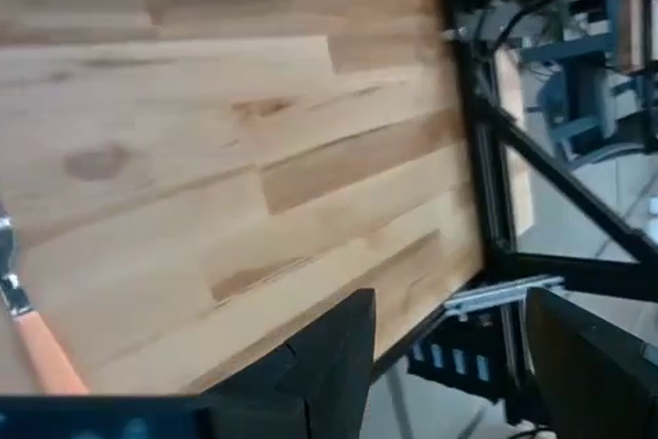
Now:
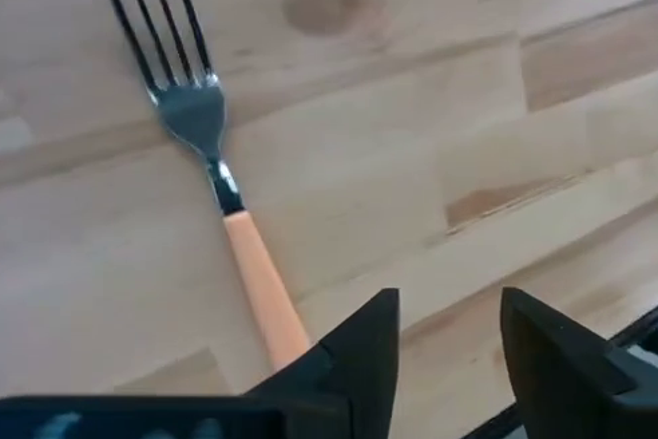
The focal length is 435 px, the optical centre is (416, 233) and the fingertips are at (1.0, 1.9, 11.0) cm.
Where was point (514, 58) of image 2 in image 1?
[255, 181]
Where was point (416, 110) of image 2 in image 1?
[179, 223]
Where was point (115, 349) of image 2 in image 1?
out of view
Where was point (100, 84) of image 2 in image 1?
out of view
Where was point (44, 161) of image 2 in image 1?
out of view
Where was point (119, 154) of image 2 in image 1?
out of view
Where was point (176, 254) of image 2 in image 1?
out of view
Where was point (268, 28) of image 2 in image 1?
[53, 178]
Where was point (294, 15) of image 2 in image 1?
[74, 167]
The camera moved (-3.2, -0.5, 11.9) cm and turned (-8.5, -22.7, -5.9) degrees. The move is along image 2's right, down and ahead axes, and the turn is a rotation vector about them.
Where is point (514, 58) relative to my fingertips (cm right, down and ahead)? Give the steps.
Same point in image 1: (255, 181)
Lens distortion: small
Corrected for the turn = (255, 181) rotated by (8.5, 22.7, 5.9) degrees = (441, 111)
Parallax in x = 441 − 514 = -73 px
Pixels from centre = 441 − 416 = 25 px
Depth = (focal length × move right − pixels from centre × move ahead) ÷ parallax = (435 × (-3.2) − 25 × 11.9) ÷ (-73) = (-1392 − 297.5) ÷ (-73) = -1689.5 ÷ (-73) = 23.1 cm
Right of the camera = (x − centre x) × depth ÷ focal length = (514 − 416) × 23.1 ÷ 435 = 5.2 cm
Down from the camera = (y − centre y) × depth ÷ focal length = (58 − 233) × 23.1 ÷ 435 = -9.3 cm
Offset = (right, down, depth) − fingertips = (5.2, -9.3, 23.1) − (1.0, 1.9, 11.0) = (4.2, -11.2, 12.1) cm
Between the fingers? no
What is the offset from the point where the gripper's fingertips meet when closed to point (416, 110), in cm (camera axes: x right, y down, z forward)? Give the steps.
Same point in image 1: (179, 223)
Lens distortion: small
Corrected for the turn = (179, 223) rotated by (8.5, 22.7, 5.9) degrees = (374, 148)
Parallax in x = 374 − 416 = -42 px
Pixels from centre = 374 − 416 = -42 px
Depth = (focal length × move right − pixels from centre × move ahead) ÷ parallax = (435 × (-3.2) − (-42) × 11.9) ÷ (-42) = (-1392 − (-499.8)) ÷ (-42) = -892.2 ÷ (-42) = 21.2 cm
Right of the camera = (x − centre x) × depth ÷ focal length = (416 − 416) × 21.2 ÷ 435 = 0.0 cm
Down from the camera = (y − centre y) × depth ÷ focal length = (110 − 233) × 21.2 ÷ 435 = -6.0 cm
Offset = (right, down, depth) − fingertips = (0.0, -6.0, 21.2) − (1.0, 1.9, 11.0) = (-1.0, -7.9, 10.2) cm
Between the fingers? no
